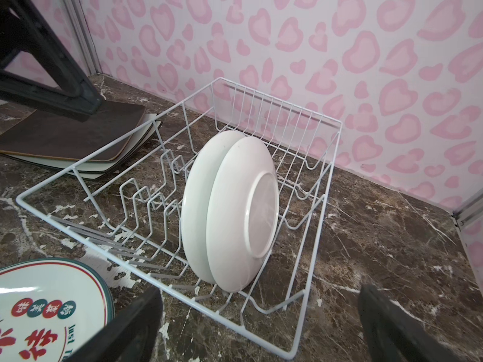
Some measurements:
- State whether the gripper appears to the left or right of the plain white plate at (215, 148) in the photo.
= right
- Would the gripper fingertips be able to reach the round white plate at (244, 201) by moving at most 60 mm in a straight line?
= No.
